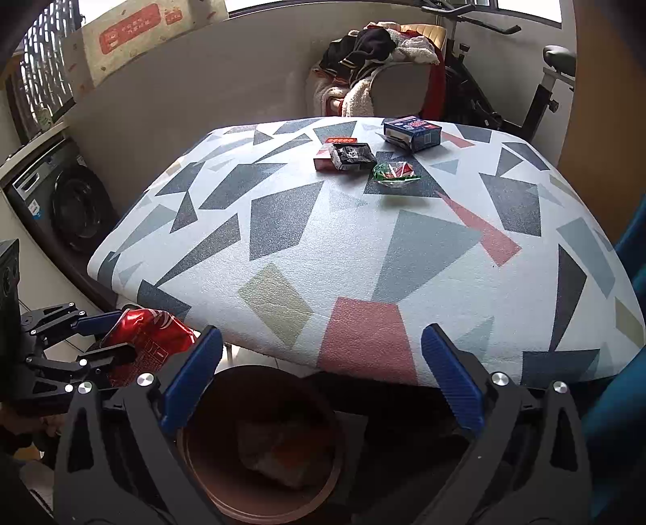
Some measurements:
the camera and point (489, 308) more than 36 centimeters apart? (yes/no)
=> No.
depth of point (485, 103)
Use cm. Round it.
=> Somewhere near 79 centimeters.
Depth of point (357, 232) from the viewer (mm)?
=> Around 281 millimeters.
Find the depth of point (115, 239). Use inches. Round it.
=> I'd estimate 15 inches.
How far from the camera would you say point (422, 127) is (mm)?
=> 382 millimeters or so.
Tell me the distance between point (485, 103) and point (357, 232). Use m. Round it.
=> They're about 1.12 meters apart.
